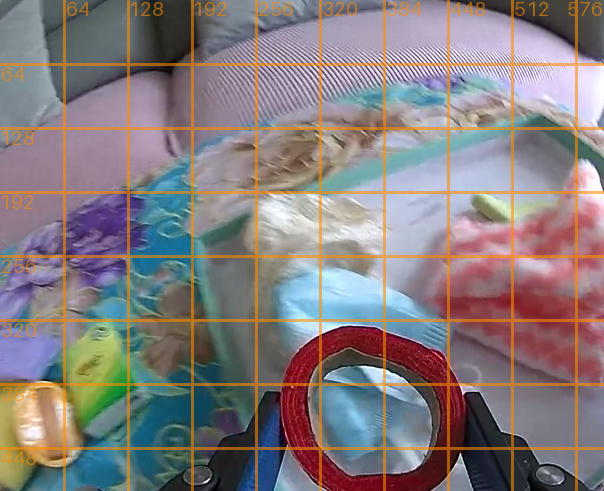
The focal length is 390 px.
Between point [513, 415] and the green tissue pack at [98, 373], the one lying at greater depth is the green tissue pack at [98, 373].
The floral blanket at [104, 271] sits 298 mm from the camera.
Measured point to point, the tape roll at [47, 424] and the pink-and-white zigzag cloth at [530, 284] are 274 mm apart.
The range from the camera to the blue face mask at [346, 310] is 171 mm.
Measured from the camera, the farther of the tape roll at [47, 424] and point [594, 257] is the tape roll at [47, 424].
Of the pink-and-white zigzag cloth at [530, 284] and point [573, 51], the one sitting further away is point [573, 51].
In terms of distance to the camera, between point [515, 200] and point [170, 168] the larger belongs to point [170, 168].
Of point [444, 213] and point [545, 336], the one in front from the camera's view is point [545, 336].
